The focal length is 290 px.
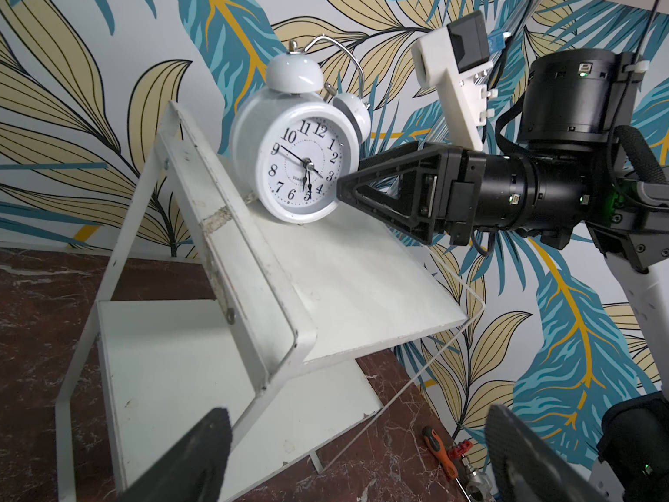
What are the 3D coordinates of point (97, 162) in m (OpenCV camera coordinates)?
(-0.365, -0.130, 0.486)

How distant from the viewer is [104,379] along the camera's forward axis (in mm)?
258

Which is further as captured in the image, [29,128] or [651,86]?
[651,86]

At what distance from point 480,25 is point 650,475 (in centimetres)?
39.9

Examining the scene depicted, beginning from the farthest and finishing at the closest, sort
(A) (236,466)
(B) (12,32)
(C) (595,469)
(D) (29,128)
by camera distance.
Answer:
(D) (29,128) > (B) (12,32) > (C) (595,469) > (A) (236,466)

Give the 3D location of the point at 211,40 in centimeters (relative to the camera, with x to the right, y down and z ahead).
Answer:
(-18.6, -30.0, 46.3)

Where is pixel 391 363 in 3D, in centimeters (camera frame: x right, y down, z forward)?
(16.1, 28.8, 79.0)

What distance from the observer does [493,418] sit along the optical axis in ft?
0.283

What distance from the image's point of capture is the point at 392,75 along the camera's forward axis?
26.50 inches

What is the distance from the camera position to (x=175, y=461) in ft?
0.237

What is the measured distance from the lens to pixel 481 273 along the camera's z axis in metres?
0.736

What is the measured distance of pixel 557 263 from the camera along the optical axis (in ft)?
2.057

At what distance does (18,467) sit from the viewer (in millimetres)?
309

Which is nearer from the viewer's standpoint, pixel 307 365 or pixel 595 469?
pixel 307 365

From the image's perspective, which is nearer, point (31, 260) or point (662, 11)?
point (31, 260)

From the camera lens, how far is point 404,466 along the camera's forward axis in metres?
0.558

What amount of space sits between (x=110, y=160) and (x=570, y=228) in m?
0.620

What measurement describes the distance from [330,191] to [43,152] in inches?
18.20

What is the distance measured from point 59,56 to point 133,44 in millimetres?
83

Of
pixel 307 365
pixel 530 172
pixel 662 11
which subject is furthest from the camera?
pixel 662 11

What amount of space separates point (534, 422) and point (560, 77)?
712 mm

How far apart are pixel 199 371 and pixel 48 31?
1.375ft

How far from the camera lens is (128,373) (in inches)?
10.42
